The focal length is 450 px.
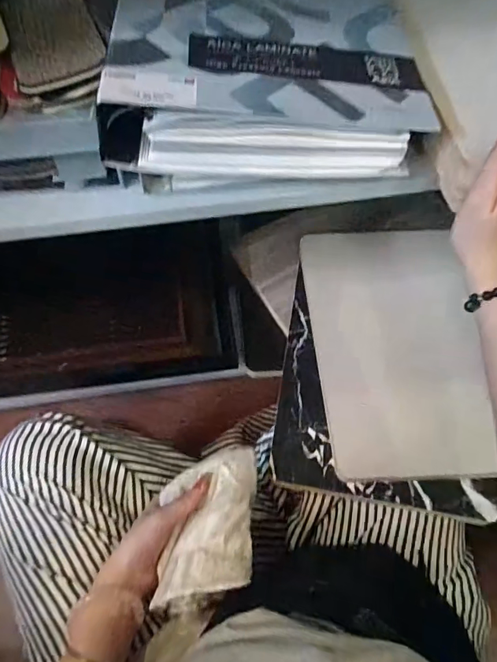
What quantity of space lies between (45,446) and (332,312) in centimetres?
39.4

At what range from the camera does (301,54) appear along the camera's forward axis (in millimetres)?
373

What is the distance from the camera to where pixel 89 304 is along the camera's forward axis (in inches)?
23.91

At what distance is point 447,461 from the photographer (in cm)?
51.5

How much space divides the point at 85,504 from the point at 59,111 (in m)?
0.384

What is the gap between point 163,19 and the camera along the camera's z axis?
0.370 metres

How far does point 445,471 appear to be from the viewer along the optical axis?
0.511m

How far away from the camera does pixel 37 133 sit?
0.396 m

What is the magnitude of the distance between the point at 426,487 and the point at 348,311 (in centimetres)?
23.5

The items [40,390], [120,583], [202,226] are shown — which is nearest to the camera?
[120,583]

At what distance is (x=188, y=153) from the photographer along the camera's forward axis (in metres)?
0.374

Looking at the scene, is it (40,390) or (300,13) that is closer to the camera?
(300,13)

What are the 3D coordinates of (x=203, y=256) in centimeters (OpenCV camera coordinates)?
(-7.1, -11.6, 69.3)

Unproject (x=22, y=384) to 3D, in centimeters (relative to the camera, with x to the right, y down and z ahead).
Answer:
(-30.6, 7.3, 60.4)

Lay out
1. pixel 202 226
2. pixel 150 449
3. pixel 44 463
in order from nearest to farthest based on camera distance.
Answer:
pixel 44 463, pixel 150 449, pixel 202 226

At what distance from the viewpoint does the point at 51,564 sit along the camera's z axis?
438 millimetres

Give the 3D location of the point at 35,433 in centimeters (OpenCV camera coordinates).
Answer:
(-24.0, 11.6, 50.4)

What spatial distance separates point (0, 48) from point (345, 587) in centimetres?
58.9

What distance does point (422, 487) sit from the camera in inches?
19.89

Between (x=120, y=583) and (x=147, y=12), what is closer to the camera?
(x=147, y=12)

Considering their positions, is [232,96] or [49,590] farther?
[49,590]

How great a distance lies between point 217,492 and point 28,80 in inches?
16.64

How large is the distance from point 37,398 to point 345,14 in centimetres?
58.7
